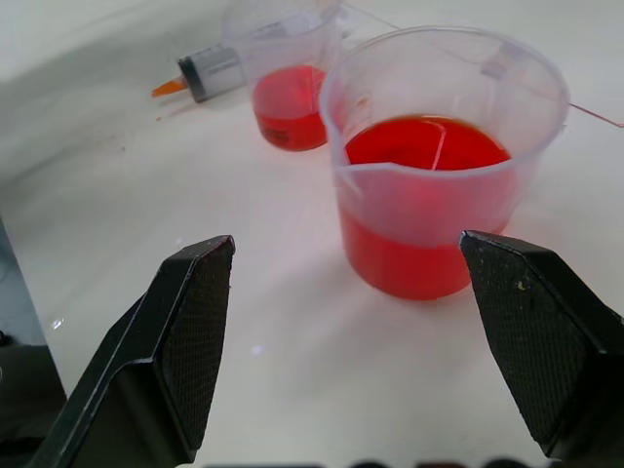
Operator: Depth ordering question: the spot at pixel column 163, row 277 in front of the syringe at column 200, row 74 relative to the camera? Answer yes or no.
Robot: Yes
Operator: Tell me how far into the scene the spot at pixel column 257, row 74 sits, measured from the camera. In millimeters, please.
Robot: 248 mm
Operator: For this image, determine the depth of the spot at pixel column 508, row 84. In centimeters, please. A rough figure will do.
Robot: 17 cm
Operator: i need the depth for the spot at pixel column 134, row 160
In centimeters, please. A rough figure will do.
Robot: 30 cm
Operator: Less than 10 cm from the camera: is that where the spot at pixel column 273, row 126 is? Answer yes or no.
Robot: No
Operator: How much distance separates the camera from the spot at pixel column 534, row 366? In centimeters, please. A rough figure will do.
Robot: 7 cm
